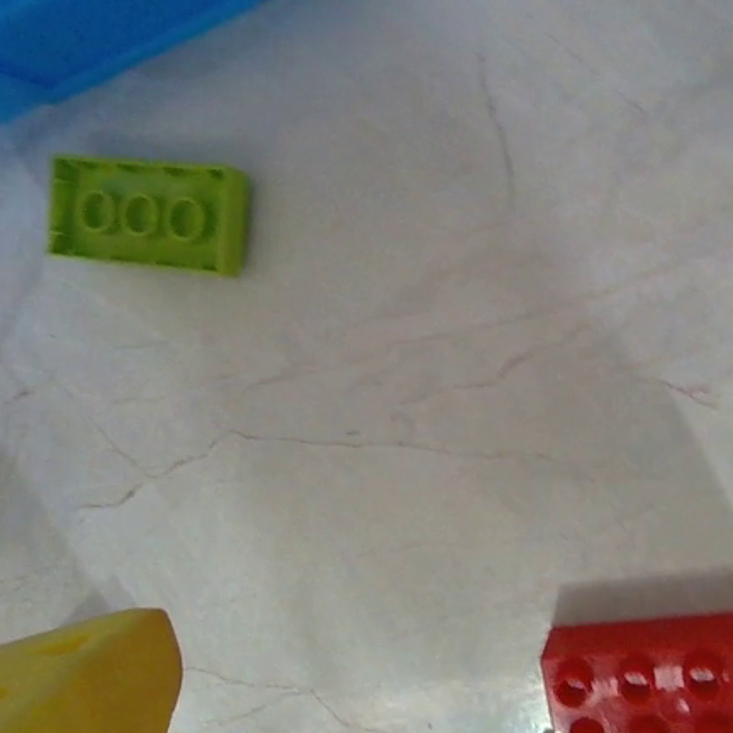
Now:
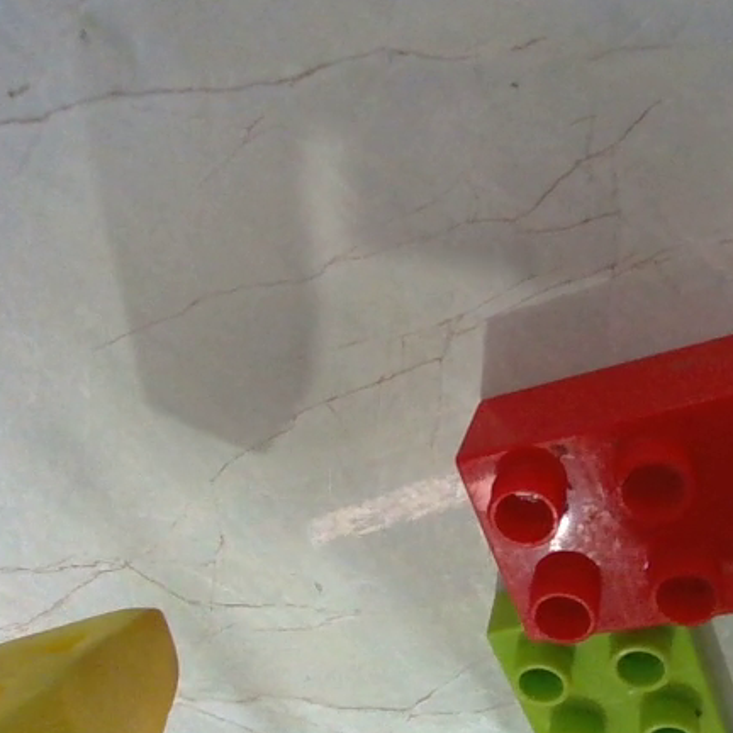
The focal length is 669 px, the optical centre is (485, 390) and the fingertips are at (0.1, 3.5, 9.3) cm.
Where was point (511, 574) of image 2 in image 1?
[560, 725]
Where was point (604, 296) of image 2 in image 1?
[623, 585]
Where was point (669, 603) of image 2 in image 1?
out of view
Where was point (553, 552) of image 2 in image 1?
[582, 717]
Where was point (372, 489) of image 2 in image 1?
[477, 669]
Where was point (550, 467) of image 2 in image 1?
[586, 669]
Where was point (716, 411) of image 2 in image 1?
[669, 654]
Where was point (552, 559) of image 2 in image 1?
[581, 720]
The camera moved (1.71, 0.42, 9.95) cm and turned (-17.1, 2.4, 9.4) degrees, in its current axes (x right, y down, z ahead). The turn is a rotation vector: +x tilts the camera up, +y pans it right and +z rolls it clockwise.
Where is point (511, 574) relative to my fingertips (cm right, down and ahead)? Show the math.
Same point in image 1: (560, 725)
Lens distortion: small
Without the rotation = (560, 725) rotated by (17.1, -2.4, -9.4) degrees = (559, 489)
Disparity in y = 489 - 574 = -85 px
Pixels from centre = 489 - 390 = 99 px
Depth = (focal length * move down - pixels from centre * move ahead) / disparity = (669 * 0.42 - 99 * 9.95) / (-85) = (280.98 - 985.05) / (-85) = -704.07 / (-85) = 8.3 cm
Right of the camera = (x - centre x) * depth / focal length = (511 - 485) * 8.3 / 669 = 0.3 cm
Down from the camera = (y - centre y) * depth / focal length = (574 - 390) * 8.3 / 669 = 2.3 cm
Offset = (right, down, depth) - fingertips = (0.3, 2.3, 8.3) - (0.1, 3.5, 9.3) = (0.2, -1.2, -1.0) cm
Between the fingers? maybe
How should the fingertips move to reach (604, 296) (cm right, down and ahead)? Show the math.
Same point in image 1: (623, 585)
Lens distortion: small
Without the rotation = (623, 585) rotated by (17.1, -2.4, -9.4) degrees = (602, 359)
Disparity in y = 359 - 296 = 63 px
Pixels from centre = 359 - 390 = -31 px
Depth = (focal length * move down - pixels from centre * move ahead) / disparity = (669 * 0.42 - (-31) * 9.95) / 63 = (280.98 - (-308.45)) / 63 = 589.43 / 63 = 9.4 cm
Right of the camera = (x - centre x) * depth / focal length = (604 - 485) * 9.4 / 669 = 1.7 cm
Down from the camera = (y - centre y) * depth / focal length = (296 - 390) * 9.4 / 669 = -1.3 cm
Offset = (right, down, depth) - fingertips = (1.7, -1.3, 9.4) - (0.1, 3.5, 9.3) = (1.6, -4.8, 0.1) cm
Between the fingers? no
